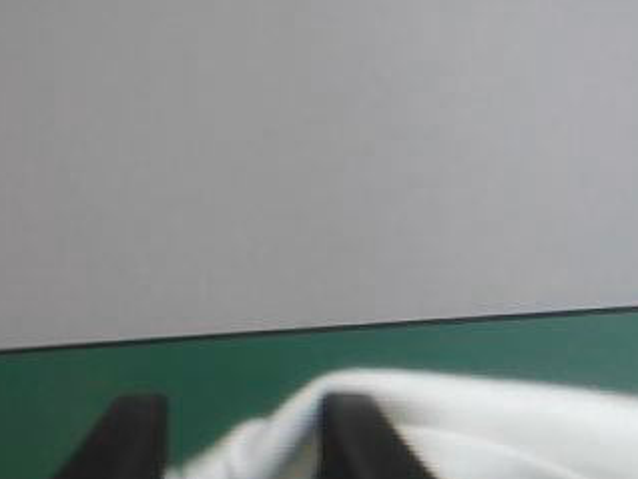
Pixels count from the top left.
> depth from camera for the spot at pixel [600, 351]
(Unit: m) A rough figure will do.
0.34 metres.
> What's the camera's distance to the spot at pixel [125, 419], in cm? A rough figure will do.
11 centimetres.
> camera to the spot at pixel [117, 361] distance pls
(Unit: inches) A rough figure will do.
14 inches.
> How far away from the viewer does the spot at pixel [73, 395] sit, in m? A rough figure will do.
0.36 metres.
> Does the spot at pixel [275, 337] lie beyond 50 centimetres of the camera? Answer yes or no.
No.
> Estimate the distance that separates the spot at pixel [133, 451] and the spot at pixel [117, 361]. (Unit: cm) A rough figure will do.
27 centimetres.
